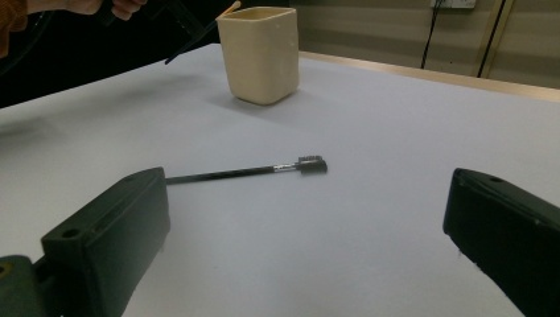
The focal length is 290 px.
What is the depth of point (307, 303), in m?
0.17
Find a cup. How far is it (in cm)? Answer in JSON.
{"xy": [258, 29], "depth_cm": 33.0}
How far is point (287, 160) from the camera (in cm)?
28.8
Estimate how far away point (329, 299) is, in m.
0.17
